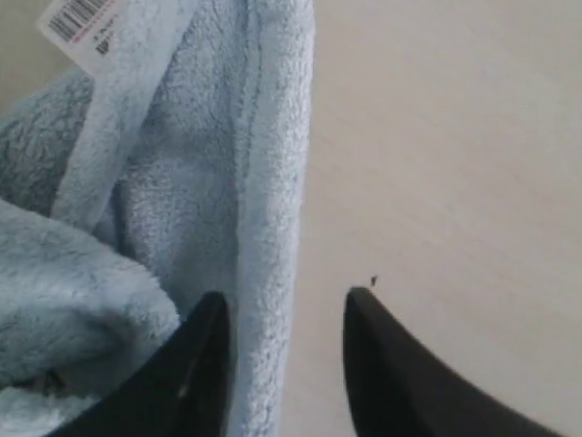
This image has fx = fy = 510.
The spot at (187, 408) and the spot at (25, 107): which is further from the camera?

the spot at (25, 107)

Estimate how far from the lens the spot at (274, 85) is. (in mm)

158 mm

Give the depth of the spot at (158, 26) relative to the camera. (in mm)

149 mm

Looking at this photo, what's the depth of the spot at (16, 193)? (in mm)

155 mm

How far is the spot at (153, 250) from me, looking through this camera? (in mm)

169 mm

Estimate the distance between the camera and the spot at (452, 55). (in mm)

144 mm

